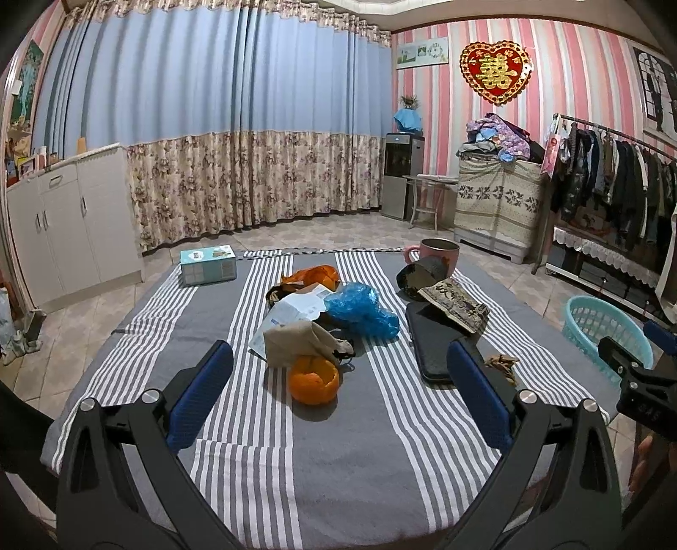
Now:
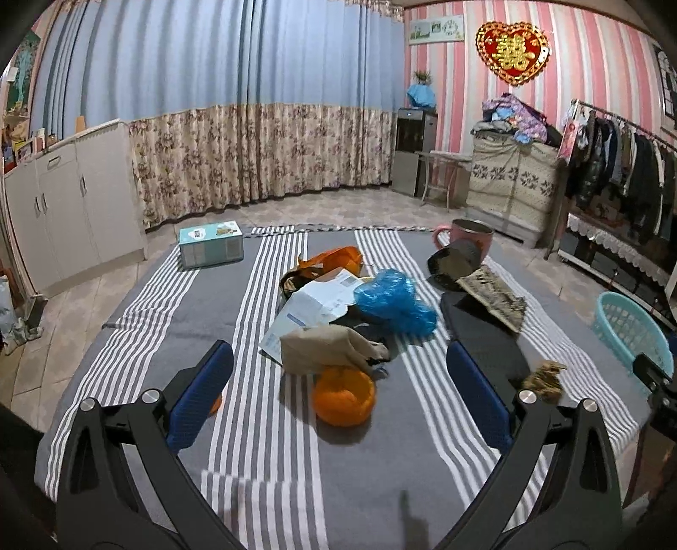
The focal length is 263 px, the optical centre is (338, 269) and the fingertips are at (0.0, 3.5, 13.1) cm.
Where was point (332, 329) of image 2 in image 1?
[301, 323]
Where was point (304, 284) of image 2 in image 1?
[285, 296]
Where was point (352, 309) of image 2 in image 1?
[324, 315]
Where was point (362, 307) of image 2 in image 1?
[332, 313]
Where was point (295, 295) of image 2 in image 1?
[278, 304]
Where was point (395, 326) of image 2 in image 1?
[361, 329]
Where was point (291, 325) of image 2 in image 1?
[272, 326]
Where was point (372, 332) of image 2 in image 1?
[343, 335]
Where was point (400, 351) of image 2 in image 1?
[366, 350]
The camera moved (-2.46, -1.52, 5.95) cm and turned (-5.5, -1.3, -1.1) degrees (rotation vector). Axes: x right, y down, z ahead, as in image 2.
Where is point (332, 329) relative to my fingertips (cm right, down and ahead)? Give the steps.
In image 1: (301, 323)
Lens distortion: small
Without the rotation = (301, 323) rotated by (5.5, 1.3, 1.1) degrees = (307, 296)
Shift in y = 296 - 329 = -33 px
Pixels from centre = 296 - 269 = 27 px
Depth = (focal length * move down - pixels from centre * move ahead) / shift = (263 * (-1.52) - 27 * 5.95) / (-33) = (-399.76 - 160.65) / (-33) = -560.41 / (-33) = 17.0 cm
Right of the camera = (x - centre x) * depth / focal length = (332 - 338) * 17.0 / 263 = -0.4 cm
Down from the camera = (y - centre y) * depth / focal length = (329 - 269) * 17.0 / 263 = 3.9 cm
From the fingertips = (right, down, depth) - fingertips = (-0.4, 3.9, 17.0) - (0.0, 3.5, 13.1) = (-0.4, 0.4, 3.9) cm
Between the fingers? no
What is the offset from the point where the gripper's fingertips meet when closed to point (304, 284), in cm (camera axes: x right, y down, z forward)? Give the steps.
In image 1: (285, 296)
Lens distortion: small
Without the rotation = (285, 296) rotated by (5.5, 1.3, 1.1) degrees = (291, 270)
Shift in y = 270 - 284 = -14 px
Pixels from centre = 270 - 269 = 1 px
Depth = (focal length * move down - pixels from centre * move ahead) / shift = (263 * (-1.52) - 1 * 5.95) / (-14) = (-399.76 - 5.95) / (-14) = -405.71 / (-14) = 29.0 cm
Right of the camera = (x - centre x) * depth / focal length = (304 - 338) * 29.0 / 263 = -3.7 cm
Down from the camera = (y - centre y) * depth / focal length = (284 - 269) * 29.0 / 263 = 1.7 cm
From the fingertips = (right, down, depth) - fingertips = (-3.7, 1.7, 29.0) - (0.0, 3.5, 13.1) = (-3.7, -1.8, 15.9) cm
Between the fingers? no
